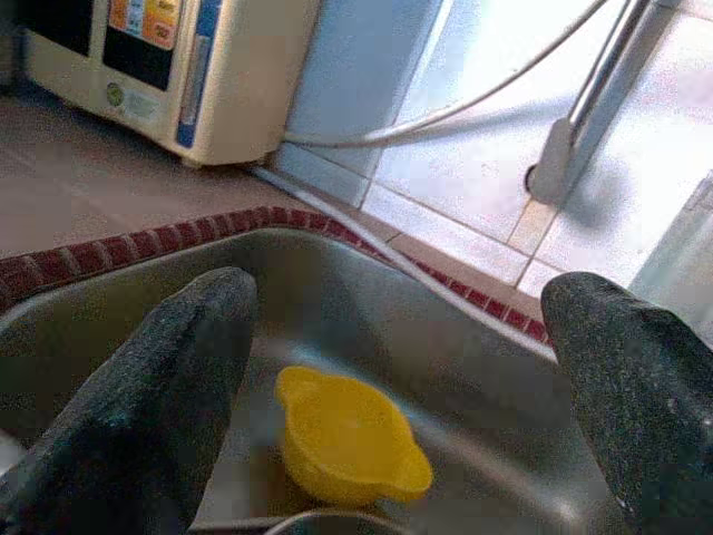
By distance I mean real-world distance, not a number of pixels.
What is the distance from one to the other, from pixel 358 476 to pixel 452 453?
0.131 metres

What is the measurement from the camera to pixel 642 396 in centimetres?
6.8

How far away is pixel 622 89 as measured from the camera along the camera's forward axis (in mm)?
385

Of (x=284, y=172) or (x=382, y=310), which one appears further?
(x=284, y=172)

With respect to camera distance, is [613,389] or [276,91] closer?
[613,389]

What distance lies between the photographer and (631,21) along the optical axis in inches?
14.21

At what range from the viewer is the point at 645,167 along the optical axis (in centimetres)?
39.6

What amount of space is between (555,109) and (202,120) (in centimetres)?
31.7

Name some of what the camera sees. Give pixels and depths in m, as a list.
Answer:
- yellow bowl (347,440): 0.333 m

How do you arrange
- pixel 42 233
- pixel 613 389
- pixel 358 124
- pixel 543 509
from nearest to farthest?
pixel 613 389, pixel 42 233, pixel 543 509, pixel 358 124

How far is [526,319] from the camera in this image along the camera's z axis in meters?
0.388

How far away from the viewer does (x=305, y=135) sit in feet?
1.649

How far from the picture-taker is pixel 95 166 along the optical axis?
1.140ft

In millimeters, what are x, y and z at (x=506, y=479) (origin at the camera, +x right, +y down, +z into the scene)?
(137, 194, 390)

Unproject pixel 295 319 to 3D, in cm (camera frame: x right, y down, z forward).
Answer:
(-5.3, 5.6, 42.6)

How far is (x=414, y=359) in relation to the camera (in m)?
0.407

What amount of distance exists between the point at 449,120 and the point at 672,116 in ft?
0.634

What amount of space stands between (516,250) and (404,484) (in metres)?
0.252
